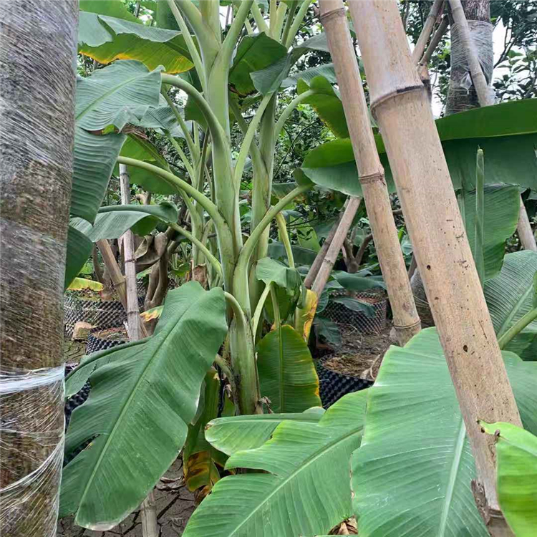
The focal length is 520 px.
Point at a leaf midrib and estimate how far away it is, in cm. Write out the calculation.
Position in the image: (126, 405)
Edge pixels: (76, 515), (203, 296)
Apparent size = √((203 − 76)² + (515 − 296)²) = 253 px
Actual size ≈ 87.1 cm
Distance = focal length × actual size ÷ apparent size = 520 × 87.1 ÷ 253 = 179.0 cm
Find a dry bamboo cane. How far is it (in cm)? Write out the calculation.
Position in the image: (335, 246)
Edge pixels: (316, 293), (356, 199)
Apparent size = √((356 − 316)² + (293 − 199)²) = 102 px
Actual size ≈ 60.1 cm
Distance = focal length × actual size ÷ apparent size = 520 × 60.1 ÷ 102 = 306.4 cm
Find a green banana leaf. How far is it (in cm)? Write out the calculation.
Position in the image: (142, 410)
Edge pixels: (77, 524), (217, 288)
Apparent size = √((217 − 77)² + (524 − 288)²) = 274 px
Actual size ≈ 97.2 cm
Distance = focal length × actual size ÷ apparent size = 520 × 97.2 ÷ 274 = 184.5 cm
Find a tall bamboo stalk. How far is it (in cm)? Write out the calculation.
Position in the image: (323, 252)
Edge pixels: (306, 287), (348, 200)
Apparent size = √((348 − 306)² + (287 − 200)²) = 97 px
Actual size ≈ 65.0 cm
Distance = focal length × actual size ÷ apparent size = 520 × 65.0 ÷ 97 = 348.5 cm
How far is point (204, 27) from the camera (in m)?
2.53
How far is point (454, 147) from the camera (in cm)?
224.0
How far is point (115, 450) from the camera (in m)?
1.78
